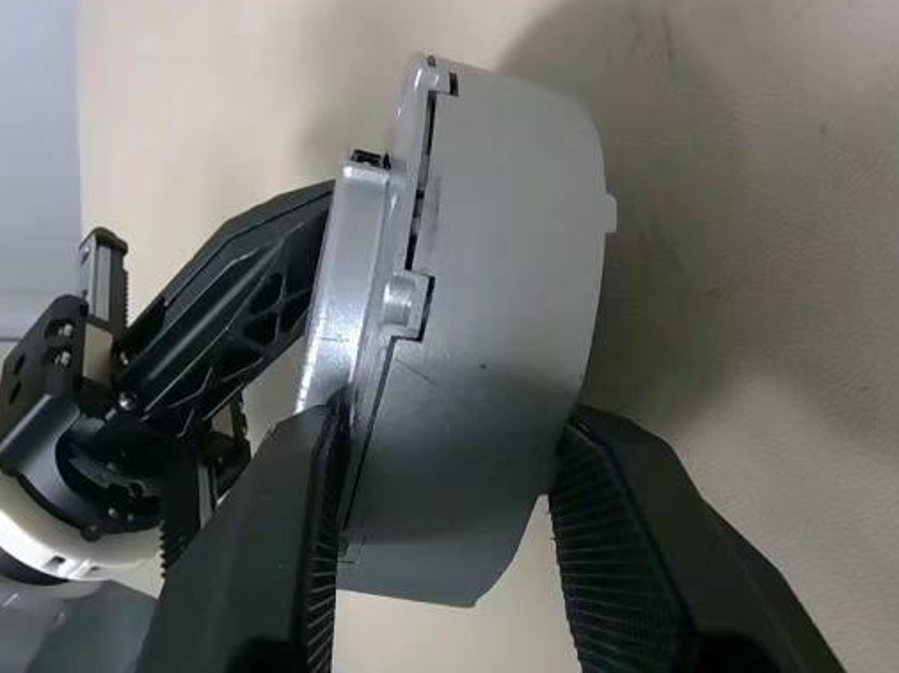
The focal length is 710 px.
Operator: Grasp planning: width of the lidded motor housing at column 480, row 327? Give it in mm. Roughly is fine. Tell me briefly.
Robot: About 36 millimetres, judging by the image.
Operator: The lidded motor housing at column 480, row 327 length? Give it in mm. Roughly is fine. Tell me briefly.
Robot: Best guess, 73 millimetres.
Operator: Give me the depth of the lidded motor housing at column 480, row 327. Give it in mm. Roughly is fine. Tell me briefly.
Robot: 81 millimetres.
